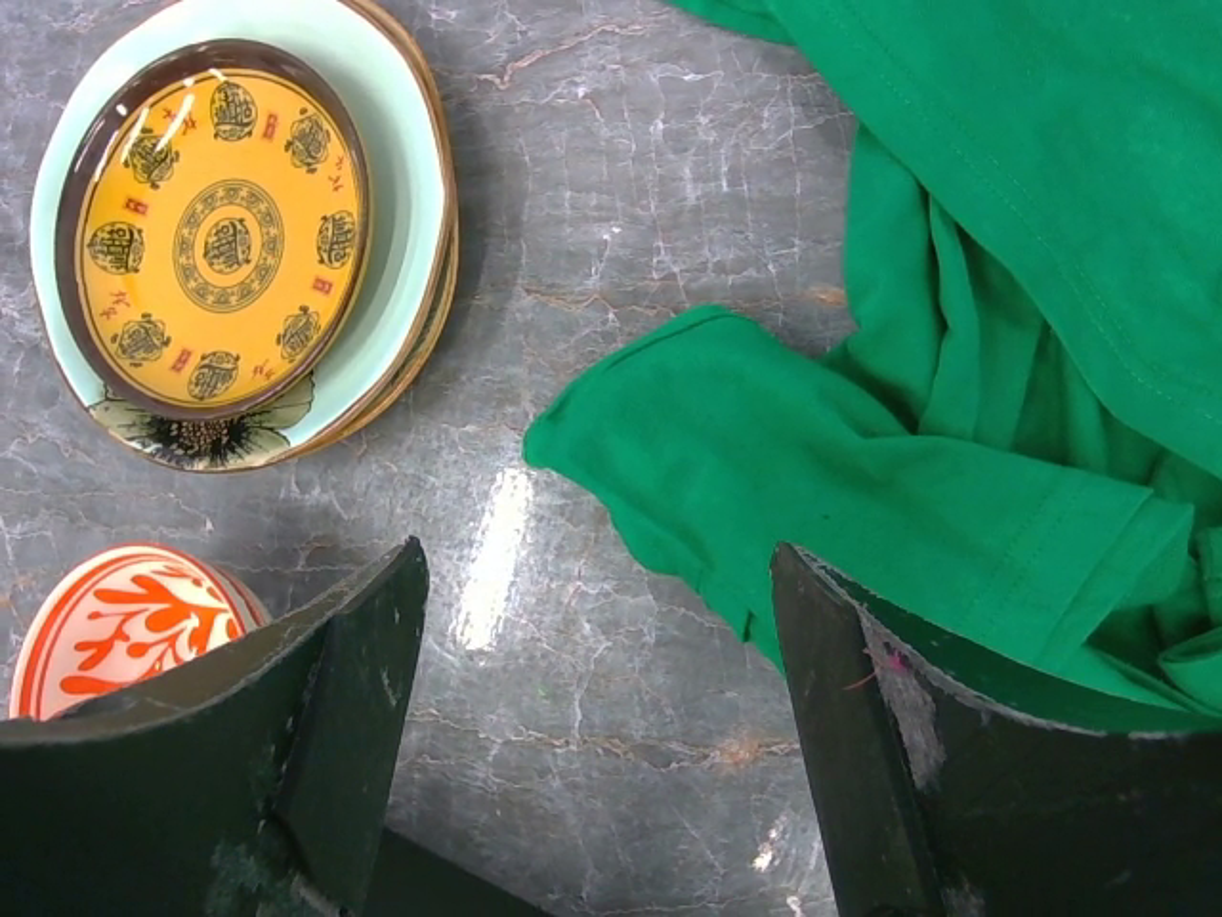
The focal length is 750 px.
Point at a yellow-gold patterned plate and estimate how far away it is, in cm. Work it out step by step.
Pixel: (214, 220)
Opposite edges: (212, 42), (212, 417)
Size in pixels = 417 - 42 = 375 px
True size ≈ 15.1 cm
Distance = focal length × true size / size in pixels = 750 × 15.1 / 375 = 30.2 cm
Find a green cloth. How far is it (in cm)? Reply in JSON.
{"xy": [999, 457], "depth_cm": 22.1}
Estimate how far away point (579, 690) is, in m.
0.288
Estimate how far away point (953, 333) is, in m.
0.226
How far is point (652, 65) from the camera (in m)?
0.287
